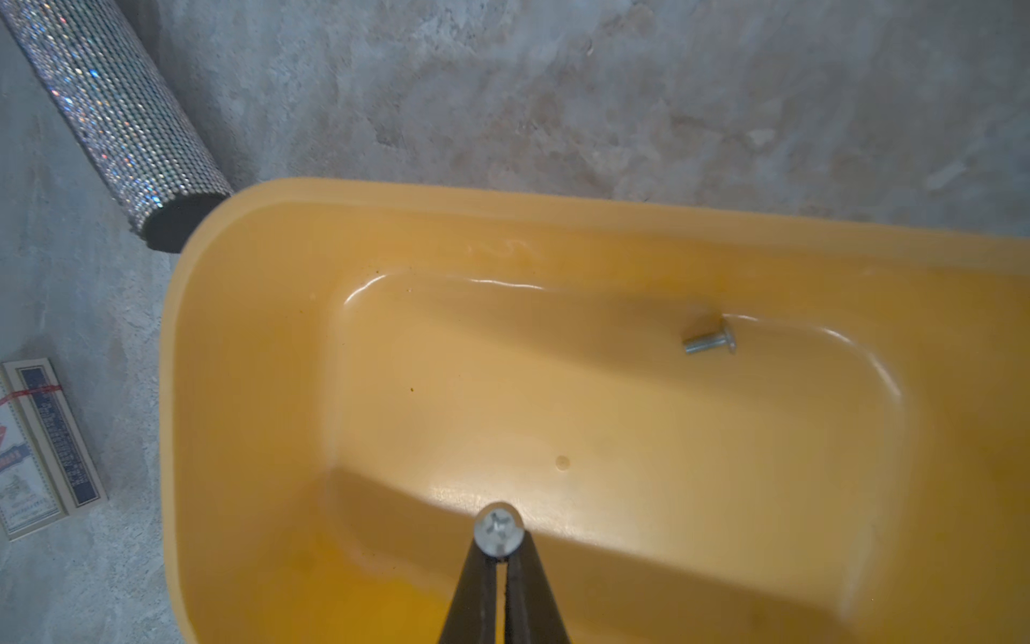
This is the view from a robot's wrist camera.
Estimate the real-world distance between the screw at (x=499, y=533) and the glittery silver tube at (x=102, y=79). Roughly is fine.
Around 22 centimetres.

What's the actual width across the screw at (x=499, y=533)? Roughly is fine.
Around 1 centimetre.

